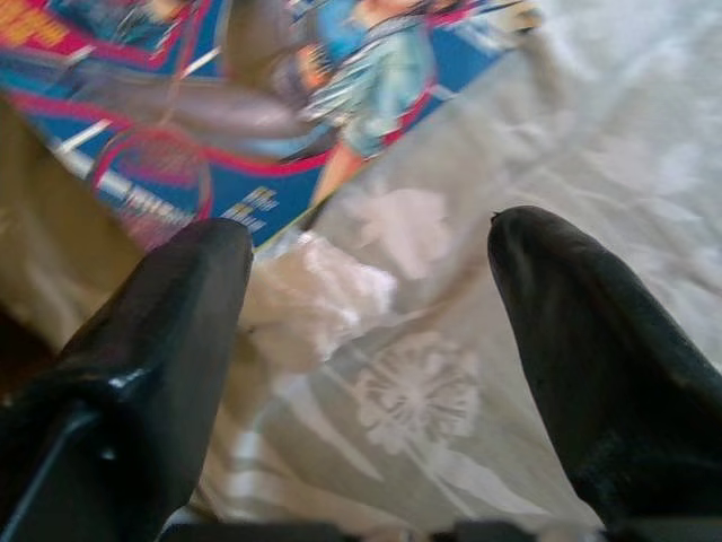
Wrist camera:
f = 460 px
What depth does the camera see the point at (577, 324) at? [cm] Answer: approx. 6.9 centimetres
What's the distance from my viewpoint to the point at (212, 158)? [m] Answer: approx. 0.167 metres
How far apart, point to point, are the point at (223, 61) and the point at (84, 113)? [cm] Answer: approx. 5.2 centimetres
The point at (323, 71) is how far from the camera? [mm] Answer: approx. 179 millimetres
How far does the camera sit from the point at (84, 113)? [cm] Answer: approx. 15.8 centimetres
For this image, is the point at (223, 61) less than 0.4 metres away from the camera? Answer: yes
